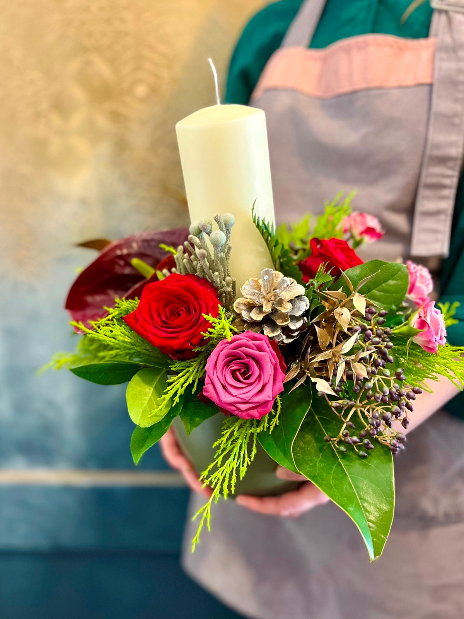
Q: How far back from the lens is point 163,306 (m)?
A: 0.424 m
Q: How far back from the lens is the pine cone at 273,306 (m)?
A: 0.428 m
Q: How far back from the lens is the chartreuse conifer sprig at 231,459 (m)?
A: 0.425 m
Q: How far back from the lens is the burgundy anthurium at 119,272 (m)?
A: 0.553 m
